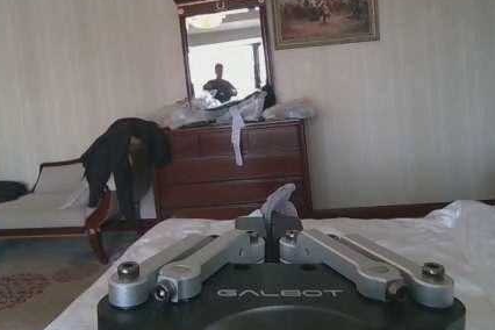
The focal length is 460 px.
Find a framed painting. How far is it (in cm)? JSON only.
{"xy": [323, 5], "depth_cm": 355.5}
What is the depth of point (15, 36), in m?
4.055
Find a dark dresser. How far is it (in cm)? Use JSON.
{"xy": [202, 185], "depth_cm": 335.4}
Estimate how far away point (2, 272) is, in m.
3.242
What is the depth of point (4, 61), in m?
4.097
